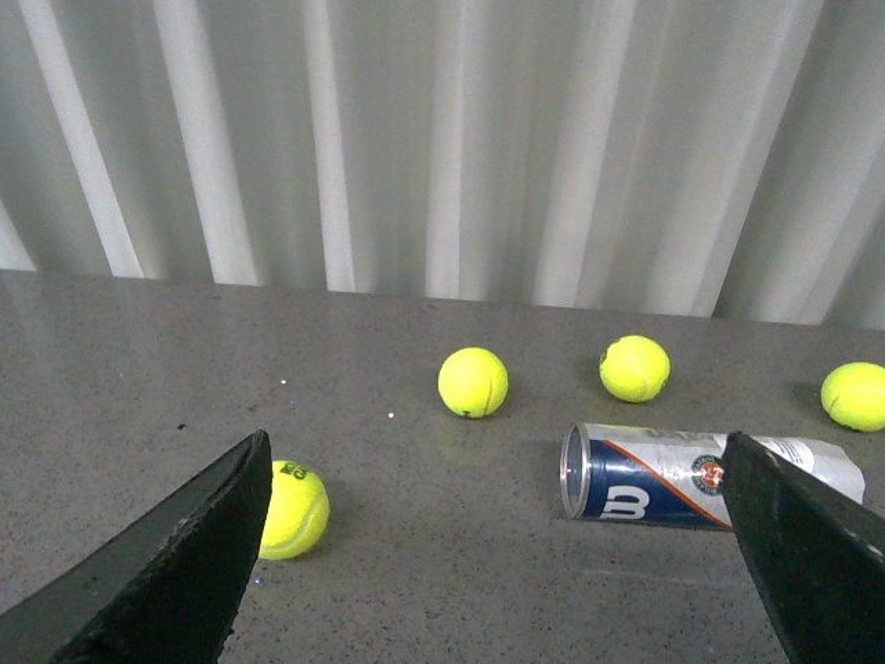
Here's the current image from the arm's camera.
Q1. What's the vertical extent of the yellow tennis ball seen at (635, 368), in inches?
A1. 2.4 in

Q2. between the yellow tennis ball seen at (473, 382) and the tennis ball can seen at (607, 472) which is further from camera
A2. the yellow tennis ball

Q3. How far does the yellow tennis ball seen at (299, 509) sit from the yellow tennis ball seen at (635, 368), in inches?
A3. 13.5 in

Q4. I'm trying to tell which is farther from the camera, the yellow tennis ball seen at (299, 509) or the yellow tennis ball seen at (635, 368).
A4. the yellow tennis ball seen at (635, 368)

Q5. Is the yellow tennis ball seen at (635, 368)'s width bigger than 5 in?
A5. no

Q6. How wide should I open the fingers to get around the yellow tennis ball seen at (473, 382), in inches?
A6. 2.6 in

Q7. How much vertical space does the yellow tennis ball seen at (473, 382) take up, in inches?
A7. 2.4 in

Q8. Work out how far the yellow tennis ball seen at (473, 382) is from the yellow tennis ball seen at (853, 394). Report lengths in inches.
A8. 14.7 in

